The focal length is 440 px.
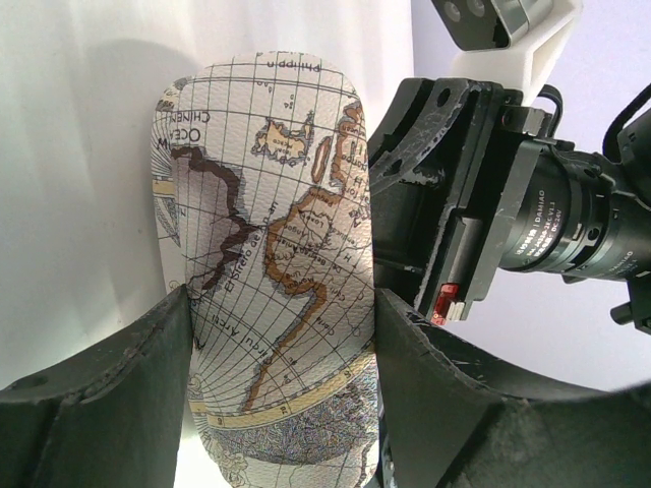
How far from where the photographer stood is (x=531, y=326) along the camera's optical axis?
2.545ft

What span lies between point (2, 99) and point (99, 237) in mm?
48

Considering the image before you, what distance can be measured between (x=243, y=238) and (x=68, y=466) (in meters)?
0.073

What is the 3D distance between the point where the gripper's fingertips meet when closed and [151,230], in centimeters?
5.8

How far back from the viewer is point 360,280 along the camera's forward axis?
13.2cm

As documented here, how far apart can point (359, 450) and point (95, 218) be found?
0.118 meters

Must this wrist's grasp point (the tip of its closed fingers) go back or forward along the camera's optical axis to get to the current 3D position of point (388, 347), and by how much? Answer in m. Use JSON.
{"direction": "back", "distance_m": 0.023}

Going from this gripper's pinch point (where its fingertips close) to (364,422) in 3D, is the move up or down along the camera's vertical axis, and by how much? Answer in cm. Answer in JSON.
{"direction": "down", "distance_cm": 4.1}

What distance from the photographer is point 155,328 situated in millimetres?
104

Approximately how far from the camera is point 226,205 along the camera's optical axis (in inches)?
4.73

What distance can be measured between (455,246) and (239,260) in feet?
0.301

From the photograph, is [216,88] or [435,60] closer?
[216,88]

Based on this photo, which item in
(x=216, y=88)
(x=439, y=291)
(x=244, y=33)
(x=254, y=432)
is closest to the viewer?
(x=216, y=88)

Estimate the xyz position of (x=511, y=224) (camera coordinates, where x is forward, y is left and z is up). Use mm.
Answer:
(175, -71, 8)

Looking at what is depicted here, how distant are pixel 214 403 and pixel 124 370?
2.64 inches

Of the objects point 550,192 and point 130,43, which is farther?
point 550,192

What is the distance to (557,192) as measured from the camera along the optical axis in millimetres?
193

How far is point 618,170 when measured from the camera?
20.7 centimetres

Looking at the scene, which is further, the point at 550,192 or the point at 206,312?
the point at 550,192

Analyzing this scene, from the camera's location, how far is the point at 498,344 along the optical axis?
80.6 cm

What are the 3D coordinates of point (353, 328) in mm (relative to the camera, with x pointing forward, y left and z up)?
(136, -8, -26)

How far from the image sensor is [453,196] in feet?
0.573

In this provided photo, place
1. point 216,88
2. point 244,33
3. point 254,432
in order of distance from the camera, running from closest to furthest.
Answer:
point 216,88 < point 254,432 < point 244,33

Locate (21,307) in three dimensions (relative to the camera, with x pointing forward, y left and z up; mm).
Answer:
(113, 83, -17)

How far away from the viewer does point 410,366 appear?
10.3 centimetres

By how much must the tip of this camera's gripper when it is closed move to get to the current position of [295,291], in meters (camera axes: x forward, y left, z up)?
(-0.020, -0.005, 0.005)

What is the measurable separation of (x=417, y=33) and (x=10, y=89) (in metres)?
0.671
